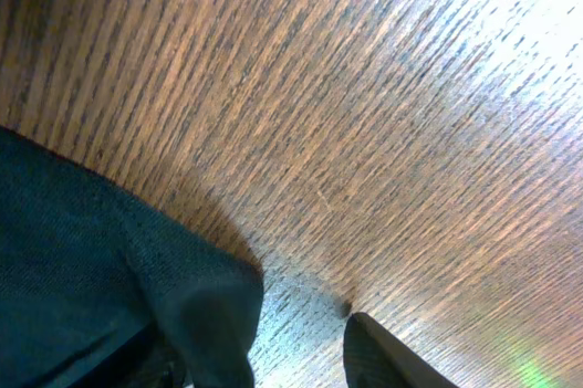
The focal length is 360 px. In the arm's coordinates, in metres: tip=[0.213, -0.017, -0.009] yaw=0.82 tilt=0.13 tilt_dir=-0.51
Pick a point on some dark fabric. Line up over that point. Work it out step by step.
Dark fabric: pixel (61, 271)
Where the gripper would land: (264, 322)
Error right in the image ≈ -0.047 m
Error up in the image ≈ 0.021 m
Image right, in the arm's axes = (cos(yaw), sin(yaw)) = (cos(0.82), sin(0.82)) = (0.682, 0.731)
Image up, in the arm's axes = (-sin(yaw), cos(yaw)) = (-0.731, 0.682)
Move = error right × image right + error up × image up = -0.047 × (0.682, 0.731) + 0.021 × (-0.731, 0.682) = (-0.047, -0.020) m
Target = tip + move = (0.213, -0.017) + (-0.047, -0.020) = (0.166, -0.037) m
Length of the move = √((-0.047)² + (-0.020)²) = 0.051 m
Lined up to begin with (within 0.02 m)? 0.051 ≥ 0.02, so no
